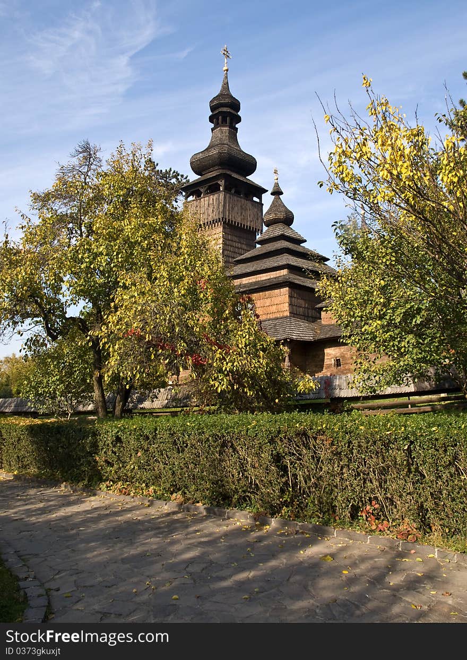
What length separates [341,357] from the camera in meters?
26.3

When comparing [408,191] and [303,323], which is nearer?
[408,191]

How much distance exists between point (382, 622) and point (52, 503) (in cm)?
822

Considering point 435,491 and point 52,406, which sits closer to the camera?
point 435,491

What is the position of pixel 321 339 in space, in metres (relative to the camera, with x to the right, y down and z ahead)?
(4.66, 0.48, 26.39)

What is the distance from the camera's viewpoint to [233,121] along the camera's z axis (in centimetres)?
4353

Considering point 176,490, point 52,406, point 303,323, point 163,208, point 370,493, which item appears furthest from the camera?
point 303,323

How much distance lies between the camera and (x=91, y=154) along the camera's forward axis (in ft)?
54.2

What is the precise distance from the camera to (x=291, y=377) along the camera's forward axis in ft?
42.5

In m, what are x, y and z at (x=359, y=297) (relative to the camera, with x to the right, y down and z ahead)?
(3.22, -0.84, 12.73)

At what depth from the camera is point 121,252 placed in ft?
46.6

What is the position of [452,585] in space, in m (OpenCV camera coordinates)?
(2.26, 2.64, 5.15)

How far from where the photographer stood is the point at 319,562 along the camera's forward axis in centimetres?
598

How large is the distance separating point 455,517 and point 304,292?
81.0 ft

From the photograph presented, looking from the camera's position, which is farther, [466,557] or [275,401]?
[275,401]

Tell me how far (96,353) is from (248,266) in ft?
58.9

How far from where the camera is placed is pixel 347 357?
2611 cm

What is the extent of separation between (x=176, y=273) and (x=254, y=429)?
17.1ft

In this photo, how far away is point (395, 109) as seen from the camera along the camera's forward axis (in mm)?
7617

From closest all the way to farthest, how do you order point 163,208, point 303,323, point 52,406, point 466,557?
point 466,557 < point 163,208 < point 52,406 < point 303,323

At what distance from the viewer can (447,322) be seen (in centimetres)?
1129

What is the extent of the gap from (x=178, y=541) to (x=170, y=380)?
17.0 m

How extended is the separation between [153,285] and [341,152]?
5999 millimetres
